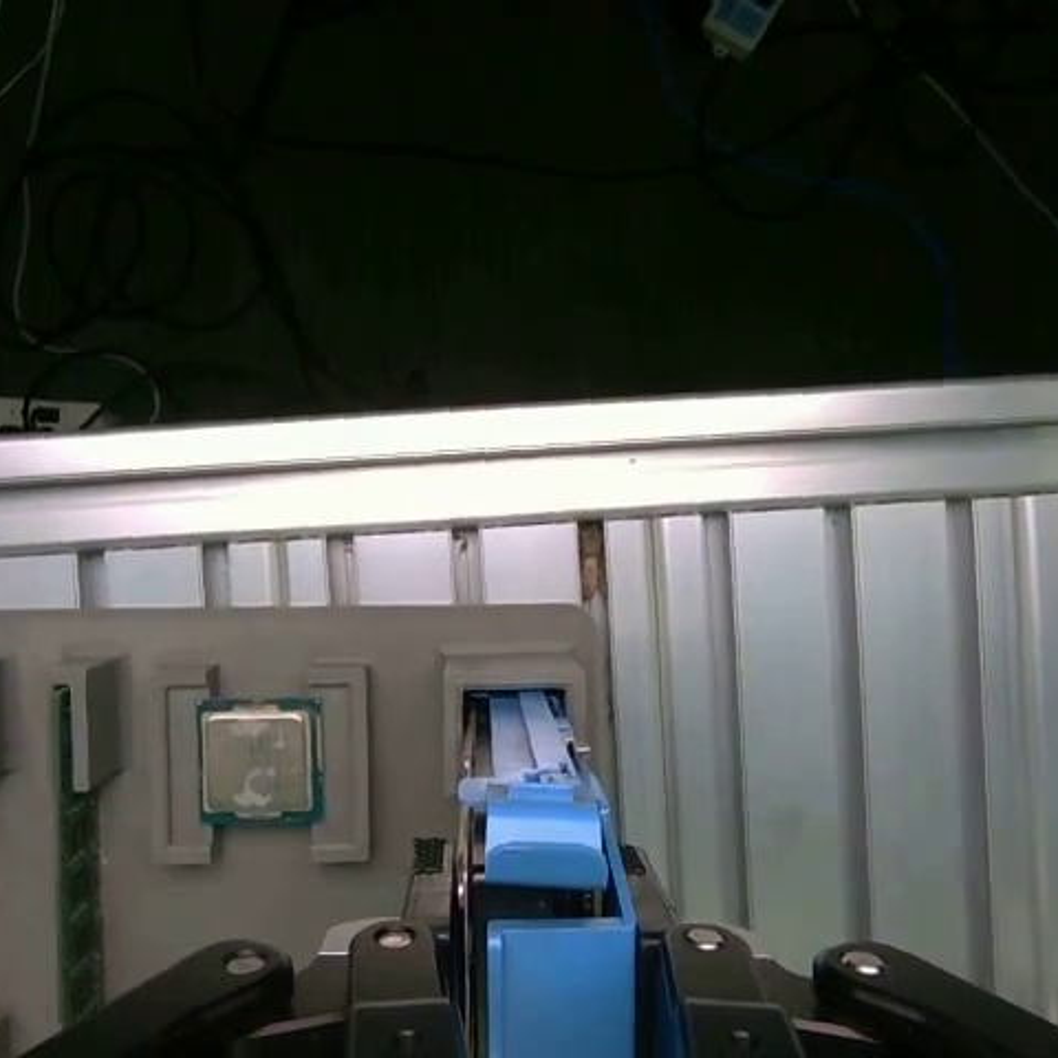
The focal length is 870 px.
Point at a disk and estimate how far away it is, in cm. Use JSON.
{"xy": [527, 801], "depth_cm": 14.4}
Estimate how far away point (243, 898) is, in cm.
26.9
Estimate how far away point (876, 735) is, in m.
0.283
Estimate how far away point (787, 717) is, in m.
0.283
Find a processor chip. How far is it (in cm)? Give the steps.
Pixel: (261, 761)
Endpoints: (200, 763), (321, 760)
Size in the image = √((321 − 200)² + (763 − 760)²) = 121 px
Real size ≈ 3.6 cm
Distance from the camera = focal length × real size / size in the image = 870 × 3.6 / 121 = 25.9 cm
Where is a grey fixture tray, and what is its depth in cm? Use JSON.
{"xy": [378, 640], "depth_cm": 26.9}
